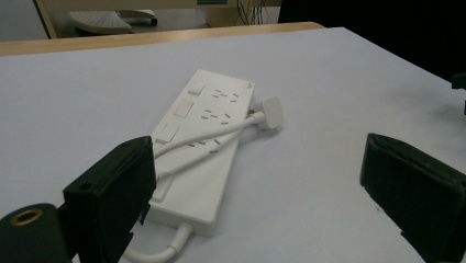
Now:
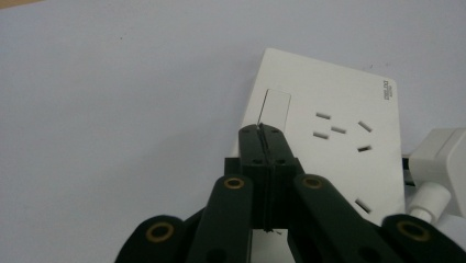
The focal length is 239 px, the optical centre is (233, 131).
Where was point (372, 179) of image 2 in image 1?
[233, 109]
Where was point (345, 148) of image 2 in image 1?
[225, 100]
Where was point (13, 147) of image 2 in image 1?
[71, 100]
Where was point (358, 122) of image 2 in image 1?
[233, 93]
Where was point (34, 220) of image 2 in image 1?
[81, 124]
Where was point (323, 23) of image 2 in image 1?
[233, 67]
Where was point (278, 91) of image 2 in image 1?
[200, 82]
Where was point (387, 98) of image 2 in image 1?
[248, 88]
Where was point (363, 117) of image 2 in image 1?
[235, 92]
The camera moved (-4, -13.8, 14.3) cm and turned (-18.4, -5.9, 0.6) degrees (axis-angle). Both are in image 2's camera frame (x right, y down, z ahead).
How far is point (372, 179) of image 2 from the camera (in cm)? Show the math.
Same point in image 1: (233, 109)
Lens distortion: small
With the camera's turn undone = (233, 109) rotated by (18.4, 5.9, -0.6) degrees = (258, 26)
Shift in y = 26 − 179 = -153 px
Pixels from centre = 26 − 131 = -105 px
Depth = (focal length × move down − pixels from centre × move ahead) ÷ shift = (239 × (-13.8) − (-105) × 14.3) ÷ (-153) = (-3298.2 − (-1501.5)) ÷ (-153) = -1796.7 ÷ (-153) = 11.7 cm
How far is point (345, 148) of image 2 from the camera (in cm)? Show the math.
Same point in image 1: (225, 100)
Lens distortion: small
With the camera's turn undone = (225, 100) rotated by (18.4, 5.9, -0.6) degrees = (250, 15)
Shift in y = 15 − 148 = -133 px
Pixels from centre = 15 − 131 = -116 px
Depth = (focal length × move down − pixels from centre × move ahead) ÷ shift = (239 × (-13.8) − (-116) × 14.3) ÷ (-133) = (-3298.2 − (-1658.8)) ÷ (-133) = -1639.4 ÷ (-133) = 12.3 cm
